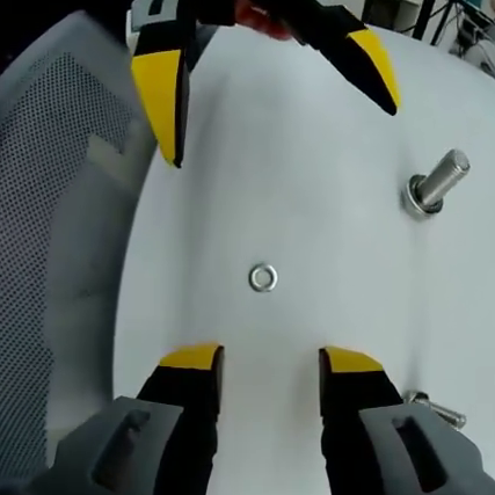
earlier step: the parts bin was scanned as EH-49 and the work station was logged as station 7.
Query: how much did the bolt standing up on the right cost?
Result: i can't tell its price from a photo.
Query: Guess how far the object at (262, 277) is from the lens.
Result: 16.5 cm.
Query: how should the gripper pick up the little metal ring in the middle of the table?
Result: gently, by its outer edges
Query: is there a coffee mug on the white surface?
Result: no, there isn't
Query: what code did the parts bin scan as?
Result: the parts bin scanned as EH-49.
